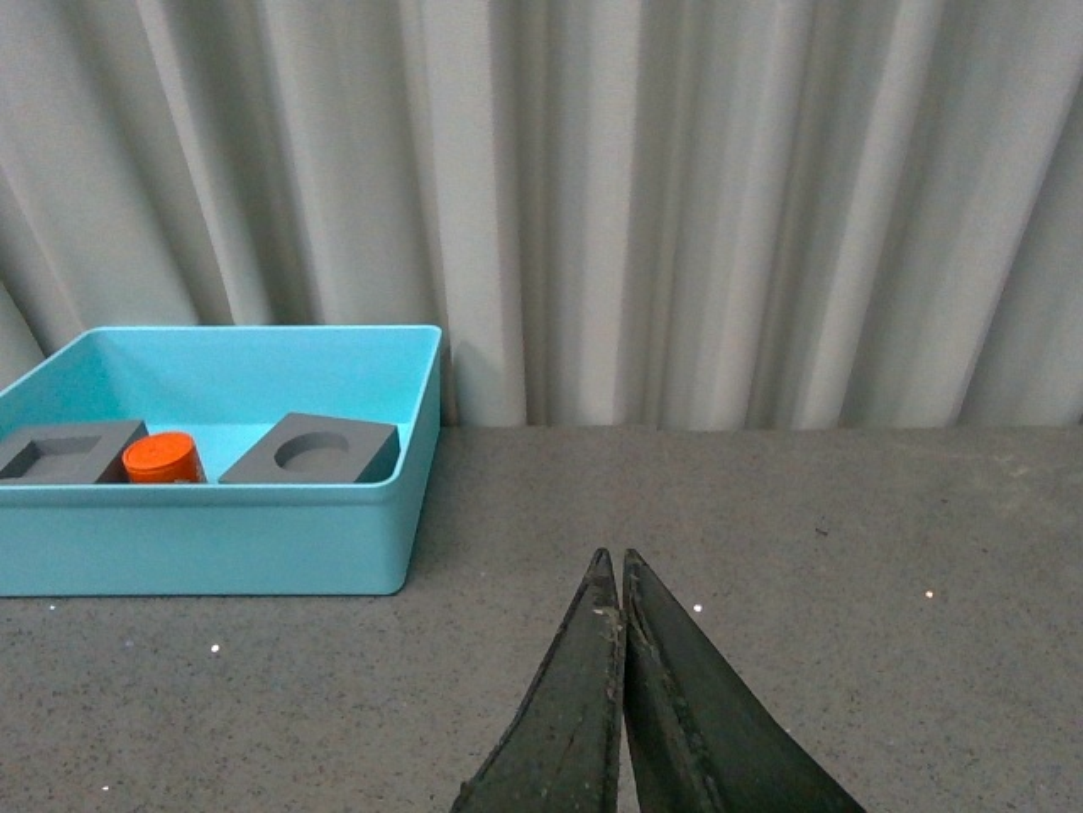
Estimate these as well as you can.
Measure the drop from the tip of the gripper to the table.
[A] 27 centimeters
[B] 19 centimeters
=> [A]
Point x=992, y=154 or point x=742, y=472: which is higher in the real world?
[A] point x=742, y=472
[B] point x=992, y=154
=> [B]
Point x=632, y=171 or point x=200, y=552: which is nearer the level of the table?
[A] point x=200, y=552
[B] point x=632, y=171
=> [A]
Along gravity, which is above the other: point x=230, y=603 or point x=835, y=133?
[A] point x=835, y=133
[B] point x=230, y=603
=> [A]
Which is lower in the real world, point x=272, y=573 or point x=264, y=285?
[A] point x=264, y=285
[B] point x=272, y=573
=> [B]
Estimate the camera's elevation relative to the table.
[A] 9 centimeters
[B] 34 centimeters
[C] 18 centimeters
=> [B]
